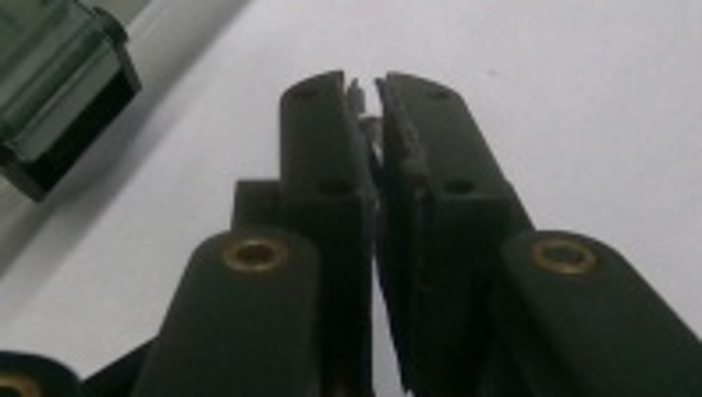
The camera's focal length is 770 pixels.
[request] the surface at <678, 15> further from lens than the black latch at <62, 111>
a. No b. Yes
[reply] b
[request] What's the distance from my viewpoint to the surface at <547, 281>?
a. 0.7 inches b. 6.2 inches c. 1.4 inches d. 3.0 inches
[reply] d
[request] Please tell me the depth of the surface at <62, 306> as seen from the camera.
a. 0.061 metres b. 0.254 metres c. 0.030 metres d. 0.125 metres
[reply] d
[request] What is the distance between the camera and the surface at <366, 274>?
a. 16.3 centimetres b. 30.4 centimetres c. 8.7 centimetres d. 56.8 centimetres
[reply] c
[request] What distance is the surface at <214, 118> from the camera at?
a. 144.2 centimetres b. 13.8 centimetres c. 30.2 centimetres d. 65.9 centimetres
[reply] b
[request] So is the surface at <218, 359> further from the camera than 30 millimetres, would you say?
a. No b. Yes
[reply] b
